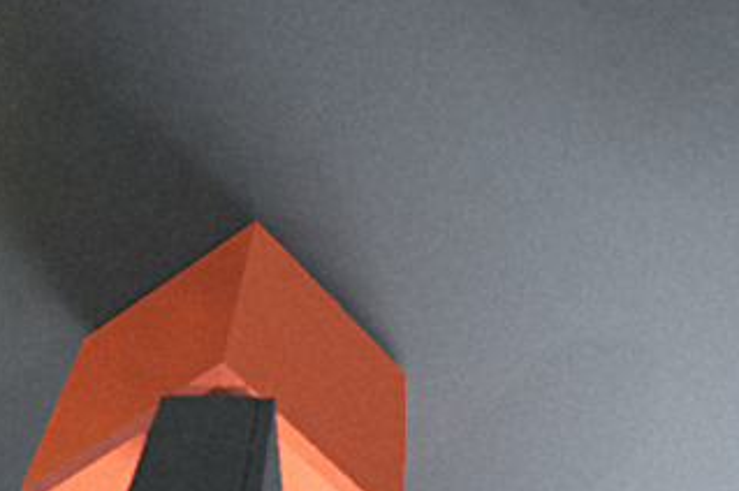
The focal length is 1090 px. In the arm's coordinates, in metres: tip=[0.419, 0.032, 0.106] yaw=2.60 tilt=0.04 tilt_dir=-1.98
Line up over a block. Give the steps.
Block: pixel (230, 350)
Where the gripper would land: (522, 278)
Error right in the picture ≈ -0.033 m
Error up in the picture ≈ 0.008 m, after correcting for the viewing angle (in raw pixels, the point is below the landing spot)
Picture right, in the arm's axes = (cos(yaw), sin(yaw)) = (cos(2.60), sin(2.60)) = (-0.857, 0.516)
Picture up, in the arm's axes = (-sin(yaw), cos(yaw)) = (-0.516, -0.857)
Move = error right * picture right + error up * picture up = -0.033 * (-0.857, 0.516) + 0.008 * (-0.516, -0.857) = (0.024, -0.024) m
New position = tip + move = (0.419, 0.032) + (0.024, -0.024) = (0.443, 0.008) m
Length of the move = sqrt(0.024^2 + (-0.024)^2) = 0.034 m
Already lined up (within 0.02 m)? 0.034 >= 0.02, so no
